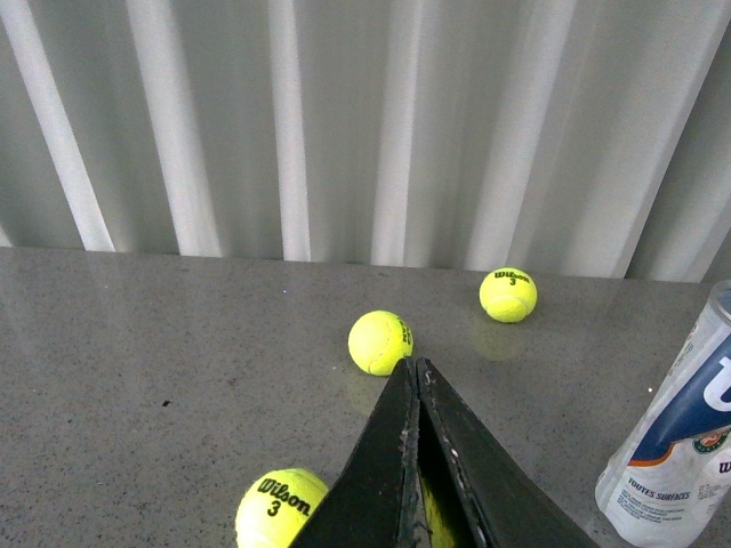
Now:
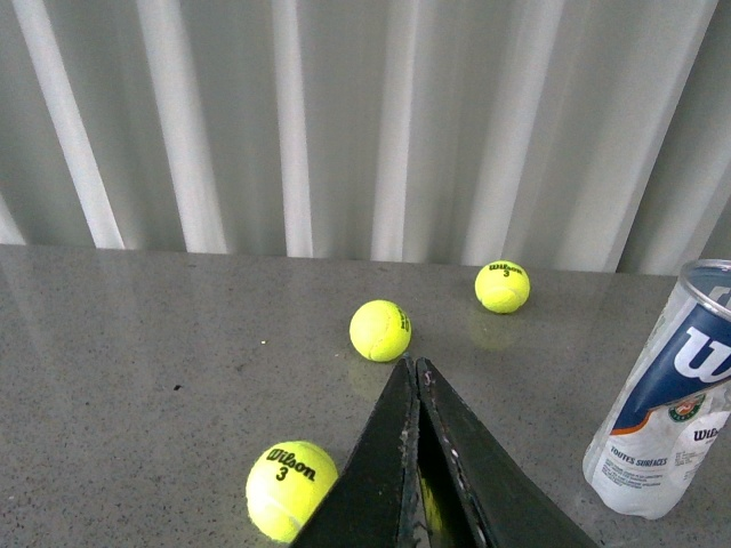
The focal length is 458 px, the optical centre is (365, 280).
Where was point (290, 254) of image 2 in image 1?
[287, 257]
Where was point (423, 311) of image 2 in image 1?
[425, 319]
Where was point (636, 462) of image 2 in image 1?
[656, 496]
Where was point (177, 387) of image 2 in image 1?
[166, 403]
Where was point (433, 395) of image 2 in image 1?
on the gripper
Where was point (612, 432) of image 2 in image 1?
[631, 462]
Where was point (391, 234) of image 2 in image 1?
[392, 238]
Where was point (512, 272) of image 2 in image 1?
[518, 280]
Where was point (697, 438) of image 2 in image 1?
[722, 471]
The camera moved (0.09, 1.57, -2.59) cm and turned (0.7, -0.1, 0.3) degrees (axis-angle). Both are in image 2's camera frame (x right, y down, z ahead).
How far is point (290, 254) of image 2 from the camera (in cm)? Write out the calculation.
Same point in image 1: (287, 257)
Lens distortion: small
Without the rotation = (287, 257) rotated by (-0.7, 0.1, -0.3) degrees = (288, 263)
Disparity in y = 263 - 254 = 9 px, too small to triangulate
Estimated depth ≈ 72.4 cm
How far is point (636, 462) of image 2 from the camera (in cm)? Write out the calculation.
Same point in image 1: (656, 496)
Lens distortion: small
Without the rotation = (656, 496) rotated by (-0.7, 0.1, -0.3) degrees = (660, 502)
Disparity in y = 502 - 462 = 40 px
Pixels from centre = 502 - 280 = 222 px
Depth = (focal length · move down - pixels from centre · move ahead) / disparity = (458 · 1.57 - 222 · (-2.59)) / 40 = (719.06 - (-574.98)) / 40 = 1294.04 / 40 = 32.4 cm
